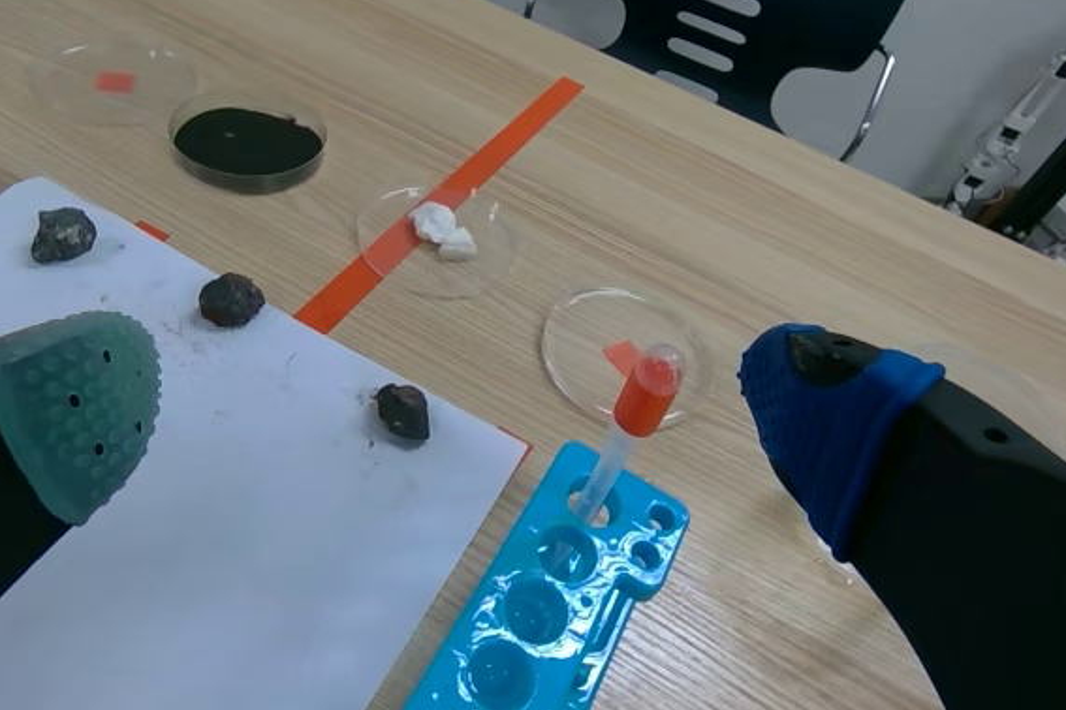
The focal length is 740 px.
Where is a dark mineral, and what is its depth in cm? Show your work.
Location: (64, 235)
Endpoints: (60, 209), (65, 259)
Apparent size = √((65 - 60)² + (259 - 209)²) = 50 px
Actual size ≈ 2.4 cm
Depth = focal length · actual size / apparent size = 740 · 2.4 / 50 = 35.5 cm
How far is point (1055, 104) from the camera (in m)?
1.090
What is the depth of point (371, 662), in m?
0.269
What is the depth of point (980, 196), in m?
1.203
